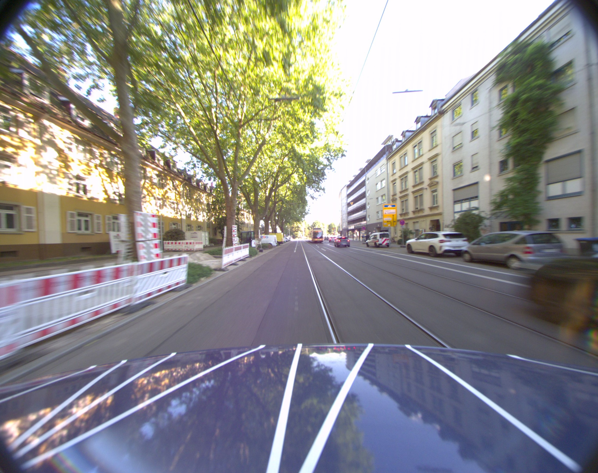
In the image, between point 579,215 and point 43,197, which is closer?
point 579,215

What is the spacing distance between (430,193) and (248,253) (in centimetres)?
2208

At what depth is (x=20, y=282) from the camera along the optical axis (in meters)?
8.17

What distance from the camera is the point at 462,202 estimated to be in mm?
20010

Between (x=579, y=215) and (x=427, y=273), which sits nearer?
(x=427, y=273)

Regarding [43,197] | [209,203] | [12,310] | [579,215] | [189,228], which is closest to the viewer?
[12,310]

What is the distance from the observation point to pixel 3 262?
12.1 m

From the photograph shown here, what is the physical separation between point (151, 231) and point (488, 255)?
14.6 metres

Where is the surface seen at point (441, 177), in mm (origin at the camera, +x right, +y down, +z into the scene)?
(15340, -6594, 22805)

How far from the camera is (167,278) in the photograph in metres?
6.89

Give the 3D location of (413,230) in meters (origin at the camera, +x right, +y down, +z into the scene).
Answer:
(15.48, -1.17, 28.60)

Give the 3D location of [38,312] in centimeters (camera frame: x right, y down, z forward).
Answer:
(-383, 108, 308)

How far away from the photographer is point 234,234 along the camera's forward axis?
18055mm

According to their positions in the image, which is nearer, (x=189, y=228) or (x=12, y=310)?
(x=12, y=310)

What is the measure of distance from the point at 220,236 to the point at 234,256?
1438 inches

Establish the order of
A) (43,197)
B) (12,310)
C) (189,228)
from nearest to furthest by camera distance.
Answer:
(12,310) → (43,197) → (189,228)

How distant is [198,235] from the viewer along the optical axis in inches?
1170

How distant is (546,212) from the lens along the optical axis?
43.2 feet

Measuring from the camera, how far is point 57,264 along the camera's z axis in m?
11.9

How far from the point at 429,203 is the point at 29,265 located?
1323 inches

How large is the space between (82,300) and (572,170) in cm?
2146

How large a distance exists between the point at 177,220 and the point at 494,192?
34961 mm

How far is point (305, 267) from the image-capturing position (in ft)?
36.3
